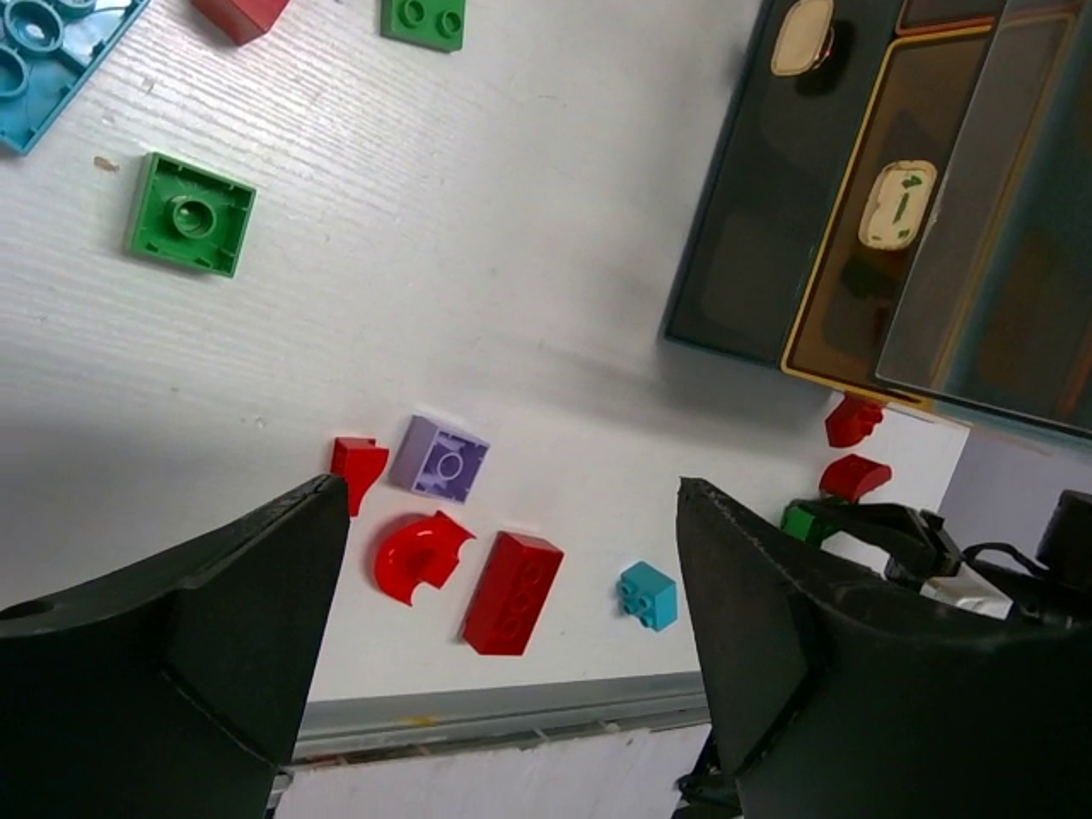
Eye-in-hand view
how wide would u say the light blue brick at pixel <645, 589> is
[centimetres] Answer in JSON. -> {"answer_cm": 4.3}
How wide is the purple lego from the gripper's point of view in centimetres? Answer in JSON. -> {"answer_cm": 3.7}
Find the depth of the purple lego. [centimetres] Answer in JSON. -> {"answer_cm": 30.5}
